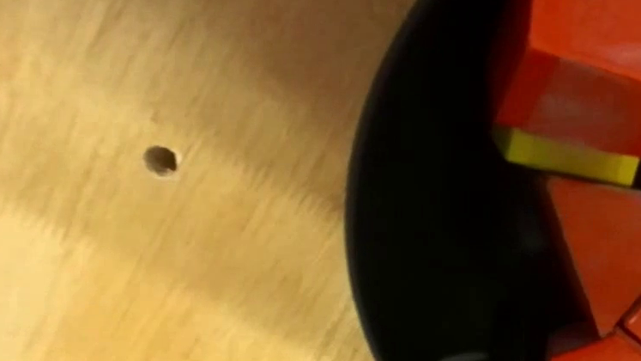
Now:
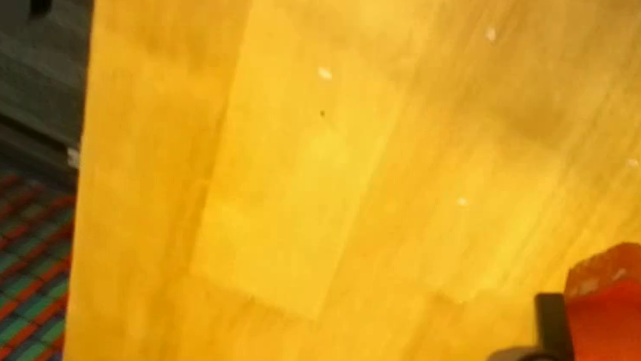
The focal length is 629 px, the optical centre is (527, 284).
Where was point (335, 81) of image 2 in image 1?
out of view
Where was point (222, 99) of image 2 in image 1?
out of view
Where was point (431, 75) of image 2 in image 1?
out of view
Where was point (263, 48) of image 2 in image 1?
out of view
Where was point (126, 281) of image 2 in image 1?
out of view
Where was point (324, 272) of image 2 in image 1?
out of view
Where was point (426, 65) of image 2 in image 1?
out of view
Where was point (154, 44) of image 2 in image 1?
out of view
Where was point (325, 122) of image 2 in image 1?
out of view
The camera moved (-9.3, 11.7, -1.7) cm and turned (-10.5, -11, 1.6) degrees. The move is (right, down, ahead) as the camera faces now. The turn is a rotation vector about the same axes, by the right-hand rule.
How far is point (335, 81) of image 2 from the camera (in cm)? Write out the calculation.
Same point in image 1: out of view, so can't triangulate
Depth ≈ 29.9 cm
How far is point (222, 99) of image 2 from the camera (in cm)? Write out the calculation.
Same point in image 1: out of view, so can't triangulate
Depth ≈ 31.0 cm
